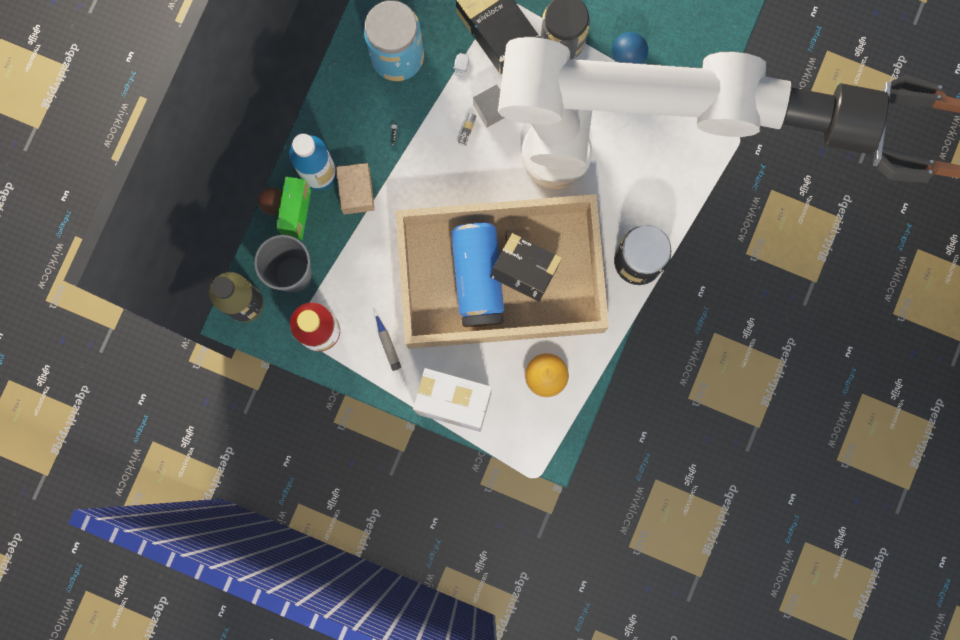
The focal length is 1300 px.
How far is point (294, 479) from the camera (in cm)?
276.3
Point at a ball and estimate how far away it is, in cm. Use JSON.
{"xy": [630, 48], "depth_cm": 198.3}
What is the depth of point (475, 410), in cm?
180.5
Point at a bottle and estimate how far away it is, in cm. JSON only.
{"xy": [236, 297], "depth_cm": 185.2}
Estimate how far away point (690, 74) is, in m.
1.671
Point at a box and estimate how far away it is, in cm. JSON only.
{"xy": [293, 207], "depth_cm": 194.3}
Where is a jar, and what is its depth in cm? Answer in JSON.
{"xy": [566, 24], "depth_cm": 193.6}
